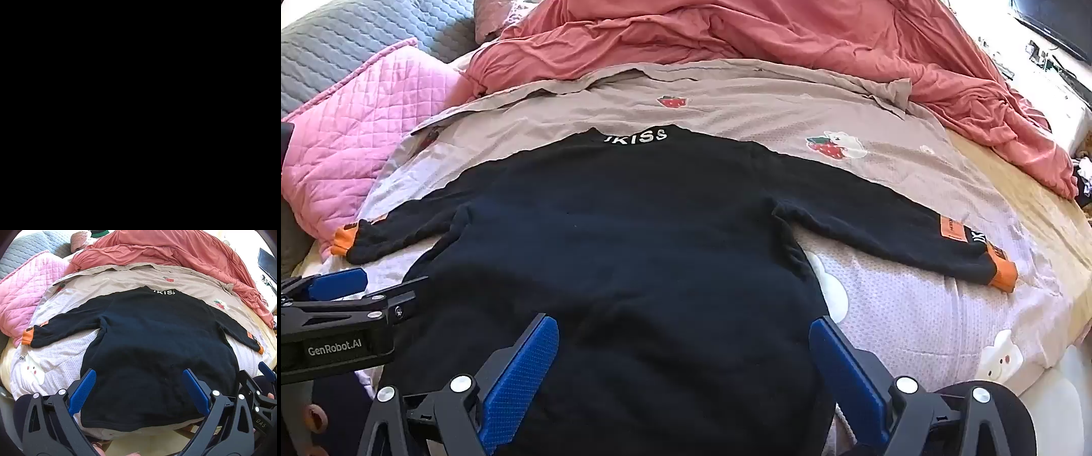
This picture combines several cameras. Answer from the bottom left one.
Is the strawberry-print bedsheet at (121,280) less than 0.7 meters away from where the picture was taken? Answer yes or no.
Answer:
yes
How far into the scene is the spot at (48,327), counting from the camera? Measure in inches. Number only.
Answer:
10.5
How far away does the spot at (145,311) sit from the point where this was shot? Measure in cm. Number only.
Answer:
31.3
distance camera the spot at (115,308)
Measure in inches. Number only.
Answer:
12.4
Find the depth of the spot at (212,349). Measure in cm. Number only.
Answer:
24.3
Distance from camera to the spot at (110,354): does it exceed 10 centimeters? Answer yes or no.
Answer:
yes
